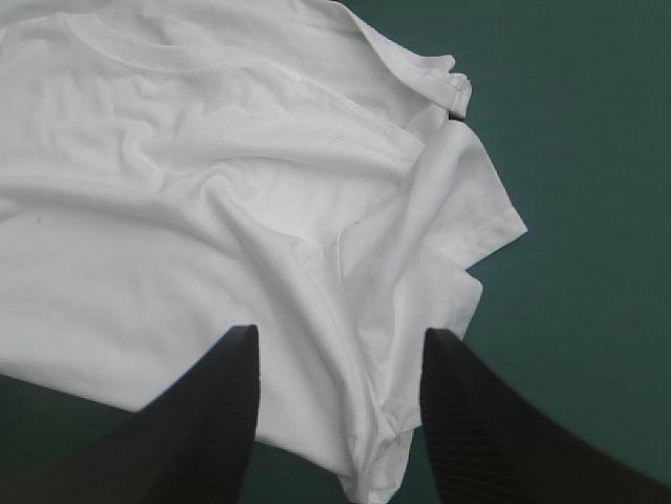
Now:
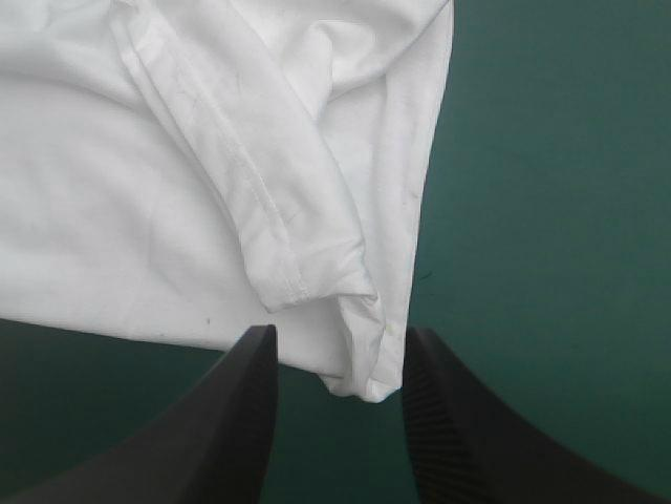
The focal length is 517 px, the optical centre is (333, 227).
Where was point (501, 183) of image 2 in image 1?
[493, 325]
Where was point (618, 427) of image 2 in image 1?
out of view
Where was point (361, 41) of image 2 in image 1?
[386, 211]
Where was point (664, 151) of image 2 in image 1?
[627, 311]
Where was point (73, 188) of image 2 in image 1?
[166, 304]
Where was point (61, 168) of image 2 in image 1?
[159, 288]
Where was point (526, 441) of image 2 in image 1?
on the gripper
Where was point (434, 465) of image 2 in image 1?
on the gripper
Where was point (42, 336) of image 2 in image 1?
[124, 419]
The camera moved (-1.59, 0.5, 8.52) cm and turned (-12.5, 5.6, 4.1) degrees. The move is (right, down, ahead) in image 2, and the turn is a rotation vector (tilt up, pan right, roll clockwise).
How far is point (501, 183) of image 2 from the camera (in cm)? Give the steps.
Match in image 1: (493, 325)
Lens distortion: small
Corrected for the turn = (493, 325) rotated by (12.5, -5.6, -4.1) degrees = (439, 201)
Parallax in x = 439 - 501 = -62 px
Pixels from centre = 439 - 333 = 106 px
Depth = (focal length * move right - pixels from centre * move ahead) / parallax = (517 * (-1.59) - 106 * 8.52) / (-62) = (-822.03 - 903.12) / (-62) = -1725.15 / (-62) = 27.8 cm
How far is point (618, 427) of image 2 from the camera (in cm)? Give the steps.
Match in image 1: out of view, so can't triangulate
Estimated depth ≈ 27.7 cm
